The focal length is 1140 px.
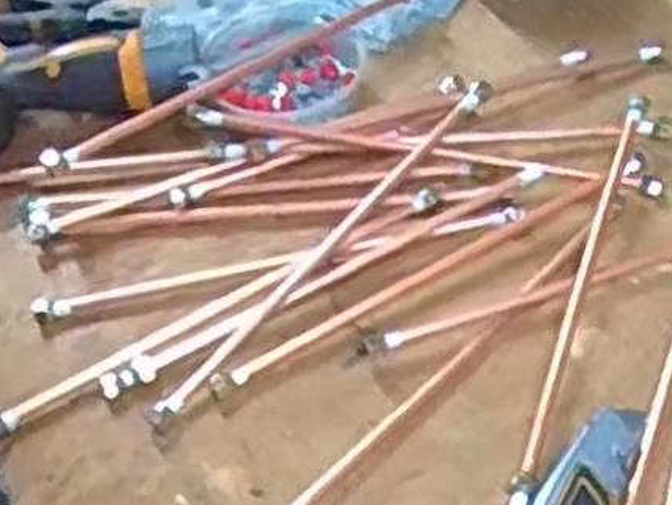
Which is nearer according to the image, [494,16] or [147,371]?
[147,371]

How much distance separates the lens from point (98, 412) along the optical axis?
0.664 metres

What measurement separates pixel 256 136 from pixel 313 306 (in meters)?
0.129

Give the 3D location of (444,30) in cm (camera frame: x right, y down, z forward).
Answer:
(7.9, -16.2, 84.7)

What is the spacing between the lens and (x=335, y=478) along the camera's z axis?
620 millimetres

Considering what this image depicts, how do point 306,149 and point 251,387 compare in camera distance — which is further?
point 306,149

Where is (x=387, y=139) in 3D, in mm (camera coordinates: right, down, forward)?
(34, -75, 768)

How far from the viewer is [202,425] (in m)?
0.652

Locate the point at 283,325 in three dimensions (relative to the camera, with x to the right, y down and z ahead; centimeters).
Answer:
(-3.1, 4.4, 68.0)

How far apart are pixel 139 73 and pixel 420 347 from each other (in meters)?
0.282

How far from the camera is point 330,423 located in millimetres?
644

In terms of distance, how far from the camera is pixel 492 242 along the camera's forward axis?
2.331 feet

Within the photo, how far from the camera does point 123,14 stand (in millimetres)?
874

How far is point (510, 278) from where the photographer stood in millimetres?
699

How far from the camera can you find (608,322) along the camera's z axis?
673mm

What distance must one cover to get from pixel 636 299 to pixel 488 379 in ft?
0.351

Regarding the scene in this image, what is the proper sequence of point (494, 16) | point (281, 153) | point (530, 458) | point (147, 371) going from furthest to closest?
point (494, 16) > point (281, 153) > point (147, 371) > point (530, 458)

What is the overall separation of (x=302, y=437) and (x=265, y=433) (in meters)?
0.022

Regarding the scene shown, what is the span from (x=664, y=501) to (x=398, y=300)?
0.639 feet

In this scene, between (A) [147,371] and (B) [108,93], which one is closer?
(A) [147,371]

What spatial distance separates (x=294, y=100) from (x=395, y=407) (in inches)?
9.91

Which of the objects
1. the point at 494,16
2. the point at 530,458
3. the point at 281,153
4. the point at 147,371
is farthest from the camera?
the point at 494,16

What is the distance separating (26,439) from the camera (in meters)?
0.653
